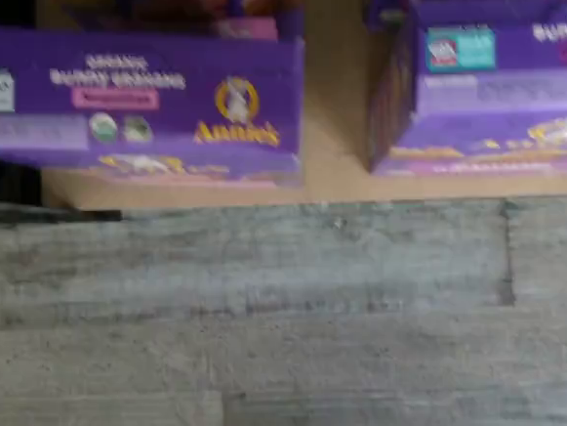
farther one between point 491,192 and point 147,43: Point 491,192
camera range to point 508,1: 9 inches
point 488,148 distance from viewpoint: 11 inches
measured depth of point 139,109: 9 inches
